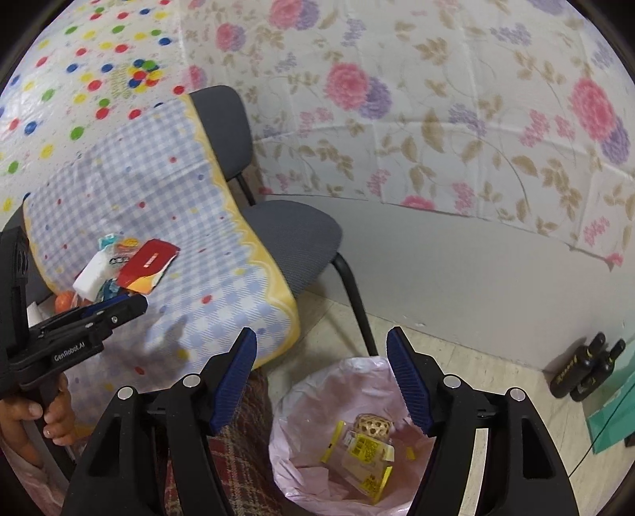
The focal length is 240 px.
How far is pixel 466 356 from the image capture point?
0.59 meters

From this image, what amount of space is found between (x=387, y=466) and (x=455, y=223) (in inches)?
18.88

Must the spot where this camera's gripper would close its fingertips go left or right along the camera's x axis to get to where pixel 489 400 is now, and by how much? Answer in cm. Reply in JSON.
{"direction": "right", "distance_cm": 6.0}

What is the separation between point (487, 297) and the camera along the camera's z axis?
0.48 m

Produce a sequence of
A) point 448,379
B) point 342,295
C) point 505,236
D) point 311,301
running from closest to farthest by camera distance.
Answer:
1. point 448,379
2. point 505,236
3. point 342,295
4. point 311,301

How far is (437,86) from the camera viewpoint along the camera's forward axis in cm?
30.0

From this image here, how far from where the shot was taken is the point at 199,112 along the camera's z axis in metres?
0.45

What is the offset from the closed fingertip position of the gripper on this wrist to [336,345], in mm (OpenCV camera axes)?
(51, 201, 624)

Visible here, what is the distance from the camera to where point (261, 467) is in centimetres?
27.8

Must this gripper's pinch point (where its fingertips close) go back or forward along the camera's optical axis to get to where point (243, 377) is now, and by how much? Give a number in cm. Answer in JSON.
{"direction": "back", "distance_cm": 3.7}

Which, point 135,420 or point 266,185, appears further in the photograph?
point 266,185

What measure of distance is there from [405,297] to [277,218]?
433mm

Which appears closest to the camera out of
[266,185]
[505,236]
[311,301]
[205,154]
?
[505,236]

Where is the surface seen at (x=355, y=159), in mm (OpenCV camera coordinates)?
(78, -249, 506)

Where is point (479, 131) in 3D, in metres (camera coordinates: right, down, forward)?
(0.276, -0.242, 0.306)

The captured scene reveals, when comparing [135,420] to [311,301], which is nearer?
[135,420]

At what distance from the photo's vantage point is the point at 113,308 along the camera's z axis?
0.14 m

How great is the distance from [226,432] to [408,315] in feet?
1.93

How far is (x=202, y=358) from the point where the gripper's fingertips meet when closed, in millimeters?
199

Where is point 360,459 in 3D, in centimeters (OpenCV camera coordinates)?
(7.4, 34.4, 34.4)

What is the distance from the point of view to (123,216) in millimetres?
430

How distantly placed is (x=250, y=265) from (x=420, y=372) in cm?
27.0

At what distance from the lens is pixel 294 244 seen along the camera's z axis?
1.103 ft

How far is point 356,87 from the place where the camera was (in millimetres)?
389

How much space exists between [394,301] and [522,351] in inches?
16.74

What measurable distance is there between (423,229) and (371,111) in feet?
0.91

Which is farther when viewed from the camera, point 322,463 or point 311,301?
point 311,301
